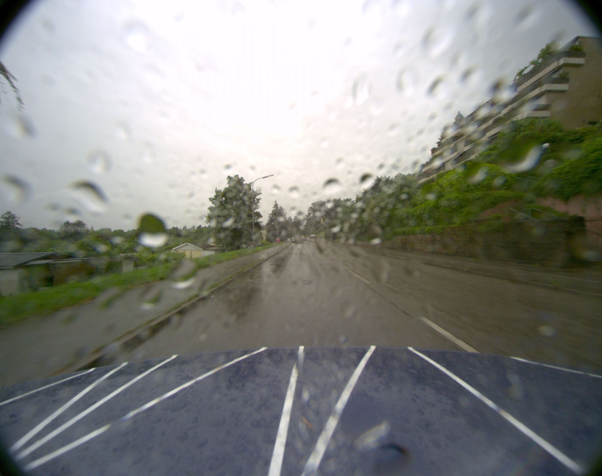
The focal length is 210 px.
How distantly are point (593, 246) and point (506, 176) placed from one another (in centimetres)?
709

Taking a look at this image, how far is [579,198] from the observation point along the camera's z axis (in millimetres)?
9097

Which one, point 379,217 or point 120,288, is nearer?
point 120,288

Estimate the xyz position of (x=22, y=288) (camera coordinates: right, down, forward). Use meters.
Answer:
(-13.48, 2.31, 10.20)

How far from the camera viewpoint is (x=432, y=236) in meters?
15.6

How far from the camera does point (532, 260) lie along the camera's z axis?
8664 millimetres

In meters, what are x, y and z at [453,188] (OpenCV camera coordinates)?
(11.88, -4.08, 16.57)

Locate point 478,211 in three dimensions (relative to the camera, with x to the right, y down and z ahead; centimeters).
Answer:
(1062, -174, 1271)

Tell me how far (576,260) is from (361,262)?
8.47 metres

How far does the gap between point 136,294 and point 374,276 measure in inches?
324

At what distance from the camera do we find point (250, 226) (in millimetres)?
33009

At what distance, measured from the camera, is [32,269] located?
10.6 meters

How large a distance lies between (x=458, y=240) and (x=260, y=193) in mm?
30313

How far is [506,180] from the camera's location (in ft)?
45.1

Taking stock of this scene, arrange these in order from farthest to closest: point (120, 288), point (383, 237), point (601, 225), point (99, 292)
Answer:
point (383, 237) → point (601, 225) → point (120, 288) → point (99, 292)

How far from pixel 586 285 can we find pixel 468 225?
738 centimetres

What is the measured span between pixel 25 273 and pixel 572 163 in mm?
25737

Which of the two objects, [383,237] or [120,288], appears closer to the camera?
[120,288]

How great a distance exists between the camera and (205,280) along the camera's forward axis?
26.7 feet

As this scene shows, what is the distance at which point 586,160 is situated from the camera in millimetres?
8647

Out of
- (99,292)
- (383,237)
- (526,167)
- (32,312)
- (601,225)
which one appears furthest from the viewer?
(383,237)

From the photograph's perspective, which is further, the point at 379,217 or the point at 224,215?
the point at 224,215

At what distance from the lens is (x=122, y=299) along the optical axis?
5.62m
